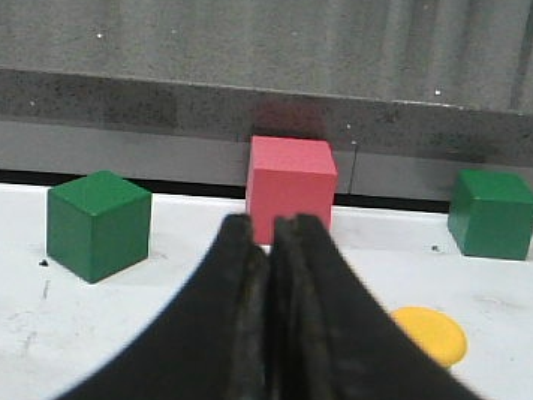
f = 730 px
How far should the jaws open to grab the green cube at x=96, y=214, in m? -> 0.064 metres
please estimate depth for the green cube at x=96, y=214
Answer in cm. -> 44.6 centimetres
